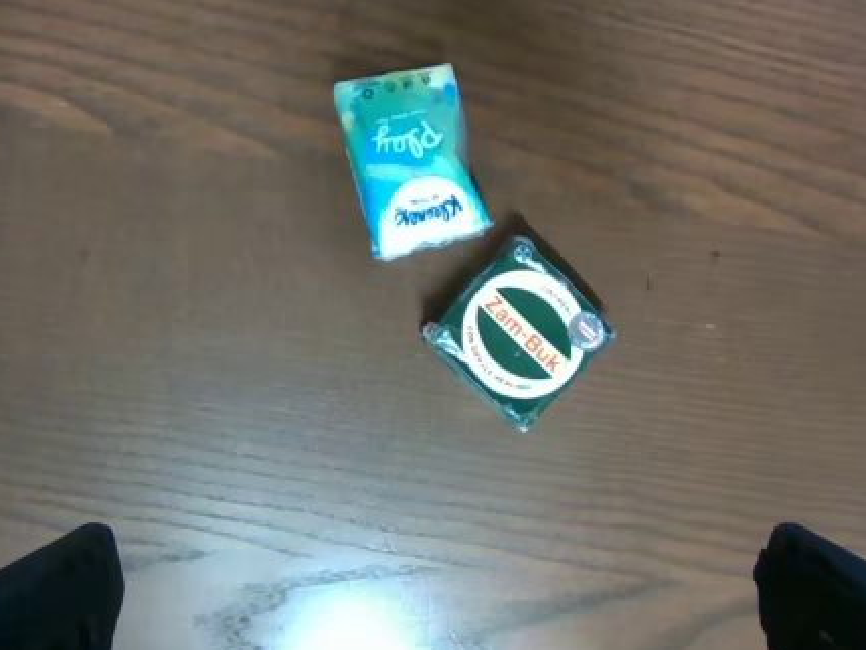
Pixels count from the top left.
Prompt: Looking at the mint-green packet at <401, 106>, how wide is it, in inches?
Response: 1.9 inches

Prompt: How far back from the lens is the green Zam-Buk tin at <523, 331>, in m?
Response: 0.291 meters

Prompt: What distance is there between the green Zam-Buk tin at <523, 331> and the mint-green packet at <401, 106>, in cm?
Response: 10.9 centimeters

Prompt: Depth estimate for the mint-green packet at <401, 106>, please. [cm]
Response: 27.4 centimeters

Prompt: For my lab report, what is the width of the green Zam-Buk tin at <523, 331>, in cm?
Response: 6.3 centimeters

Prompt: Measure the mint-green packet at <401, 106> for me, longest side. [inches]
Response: 2.9 inches

